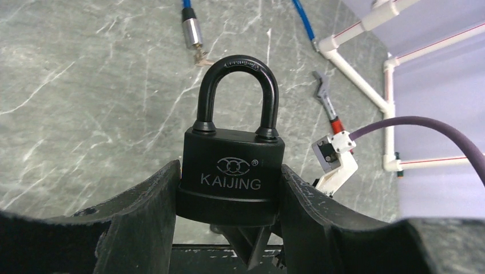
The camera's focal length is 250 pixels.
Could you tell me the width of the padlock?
50 mm
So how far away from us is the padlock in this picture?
122 mm
